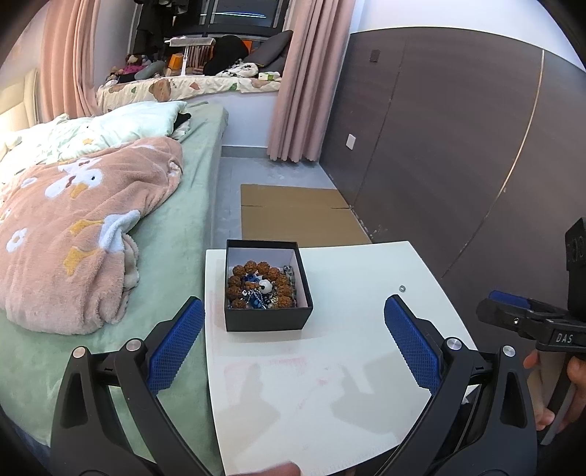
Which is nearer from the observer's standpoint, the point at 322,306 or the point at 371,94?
the point at 322,306

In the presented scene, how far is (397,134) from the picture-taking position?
97.6 centimetres

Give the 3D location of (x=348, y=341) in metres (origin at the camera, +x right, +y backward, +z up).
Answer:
(0.080, -0.296, -0.156)

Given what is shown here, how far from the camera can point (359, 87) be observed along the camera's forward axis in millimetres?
1237

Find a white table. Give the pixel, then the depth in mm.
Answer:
(330, 385), 242 mm

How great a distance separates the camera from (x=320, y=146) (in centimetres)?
176.7

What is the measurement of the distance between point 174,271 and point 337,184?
146.2 centimetres

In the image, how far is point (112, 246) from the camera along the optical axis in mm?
269

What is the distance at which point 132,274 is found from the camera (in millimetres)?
290

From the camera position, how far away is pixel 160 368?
61 mm

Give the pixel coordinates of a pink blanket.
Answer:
(73,227)

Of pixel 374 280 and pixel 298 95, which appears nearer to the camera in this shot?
pixel 374 280

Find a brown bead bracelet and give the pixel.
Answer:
(278, 282)

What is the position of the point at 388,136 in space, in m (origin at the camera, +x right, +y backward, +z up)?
(0.507, -1.048, 0.525)

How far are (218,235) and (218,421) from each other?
3.100 feet

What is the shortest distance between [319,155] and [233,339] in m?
1.870

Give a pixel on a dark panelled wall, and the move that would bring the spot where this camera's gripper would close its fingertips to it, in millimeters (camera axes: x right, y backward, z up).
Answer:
(458, 147), offset (633, -512, 371)

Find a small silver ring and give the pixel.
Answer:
(402,288)

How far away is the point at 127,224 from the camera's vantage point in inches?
12.53

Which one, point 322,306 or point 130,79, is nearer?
point 322,306

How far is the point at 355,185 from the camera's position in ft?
4.570

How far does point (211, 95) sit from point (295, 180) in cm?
93.6

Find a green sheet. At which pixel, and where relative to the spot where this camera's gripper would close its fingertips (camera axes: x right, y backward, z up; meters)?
(176, 234), offset (-0.224, -0.262, 0.035)
